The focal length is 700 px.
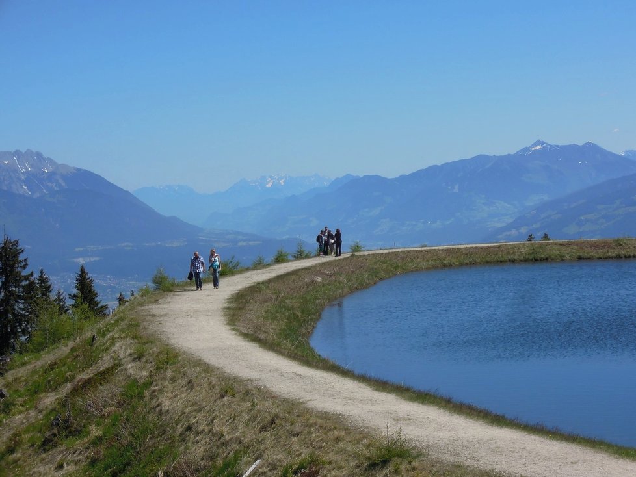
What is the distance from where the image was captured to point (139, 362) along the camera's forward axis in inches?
1107

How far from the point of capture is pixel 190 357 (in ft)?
88.2

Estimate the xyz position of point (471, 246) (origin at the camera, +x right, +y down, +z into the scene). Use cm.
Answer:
(1620, 86, 7381)

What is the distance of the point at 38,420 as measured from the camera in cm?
2850

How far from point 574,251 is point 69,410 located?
53840mm

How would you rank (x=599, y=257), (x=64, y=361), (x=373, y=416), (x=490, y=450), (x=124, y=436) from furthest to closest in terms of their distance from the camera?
1. (x=599, y=257)
2. (x=64, y=361)
3. (x=124, y=436)
4. (x=373, y=416)
5. (x=490, y=450)

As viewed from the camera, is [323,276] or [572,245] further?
[572,245]

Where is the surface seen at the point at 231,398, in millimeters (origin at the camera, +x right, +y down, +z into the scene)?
(-2685, 4975, 21828)

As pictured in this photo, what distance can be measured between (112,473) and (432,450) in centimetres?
1112

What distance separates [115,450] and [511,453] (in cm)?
1324

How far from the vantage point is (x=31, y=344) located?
176 feet

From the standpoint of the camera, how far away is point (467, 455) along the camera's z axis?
15867 millimetres

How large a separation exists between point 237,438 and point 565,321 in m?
23.6

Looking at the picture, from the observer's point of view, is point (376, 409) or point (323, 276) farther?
point (323, 276)

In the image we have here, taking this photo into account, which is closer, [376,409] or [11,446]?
[376,409]

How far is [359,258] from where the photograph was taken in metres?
64.4

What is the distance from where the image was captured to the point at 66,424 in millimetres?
26375

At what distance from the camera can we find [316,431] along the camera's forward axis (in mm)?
18203

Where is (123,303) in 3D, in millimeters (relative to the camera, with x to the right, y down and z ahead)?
(-14643, 4881, 52844)

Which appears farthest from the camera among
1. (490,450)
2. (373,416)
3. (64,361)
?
(64,361)

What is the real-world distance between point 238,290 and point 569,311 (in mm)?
20259

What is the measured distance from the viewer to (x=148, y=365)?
2728 cm

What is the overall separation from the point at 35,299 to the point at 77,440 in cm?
4885
